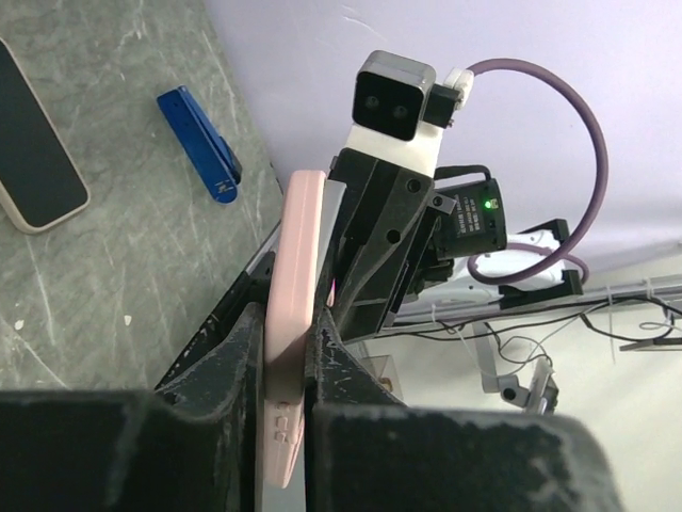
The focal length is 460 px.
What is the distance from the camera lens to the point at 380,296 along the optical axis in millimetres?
273

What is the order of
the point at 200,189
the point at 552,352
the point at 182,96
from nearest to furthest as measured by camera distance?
the point at 182,96
the point at 200,189
the point at 552,352

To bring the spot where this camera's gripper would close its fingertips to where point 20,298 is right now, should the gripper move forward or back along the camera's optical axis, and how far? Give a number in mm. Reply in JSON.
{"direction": "forward", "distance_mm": 185}

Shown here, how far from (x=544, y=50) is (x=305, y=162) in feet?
1.344

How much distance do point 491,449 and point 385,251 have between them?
0.712 feet

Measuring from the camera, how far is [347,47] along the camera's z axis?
0.720m

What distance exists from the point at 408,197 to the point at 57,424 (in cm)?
24.1

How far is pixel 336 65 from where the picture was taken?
2.419ft

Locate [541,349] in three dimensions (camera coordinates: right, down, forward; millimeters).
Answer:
(419, 195, 987)

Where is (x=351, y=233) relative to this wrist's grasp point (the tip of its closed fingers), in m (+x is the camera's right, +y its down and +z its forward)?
(0.021, -0.032, 0.118)

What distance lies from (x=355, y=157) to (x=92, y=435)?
246 millimetres

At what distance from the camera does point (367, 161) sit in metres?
0.271

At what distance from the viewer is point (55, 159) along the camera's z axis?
37.4 centimetres

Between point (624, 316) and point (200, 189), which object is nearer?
point (200, 189)

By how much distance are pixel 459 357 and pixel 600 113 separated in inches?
24.91

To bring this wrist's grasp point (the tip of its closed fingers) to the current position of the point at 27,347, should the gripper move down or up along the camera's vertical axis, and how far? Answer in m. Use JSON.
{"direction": "down", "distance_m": 0.051}

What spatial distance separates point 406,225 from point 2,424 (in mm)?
235

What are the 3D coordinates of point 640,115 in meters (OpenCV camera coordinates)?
(0.444, -0.208, 0.708)

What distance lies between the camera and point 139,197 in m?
0.474

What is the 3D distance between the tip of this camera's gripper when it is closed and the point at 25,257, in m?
0.304

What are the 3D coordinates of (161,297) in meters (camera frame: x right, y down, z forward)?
(-0.191, 0.044, 0.478)

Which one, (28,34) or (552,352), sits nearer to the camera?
(28,34)

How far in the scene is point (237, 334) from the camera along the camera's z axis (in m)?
0.110

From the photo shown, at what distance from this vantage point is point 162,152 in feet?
1.715

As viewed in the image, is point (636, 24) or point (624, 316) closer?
point (636, 24)

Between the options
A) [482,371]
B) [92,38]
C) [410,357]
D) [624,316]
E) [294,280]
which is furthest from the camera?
[410,357]

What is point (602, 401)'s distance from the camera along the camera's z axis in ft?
3.768
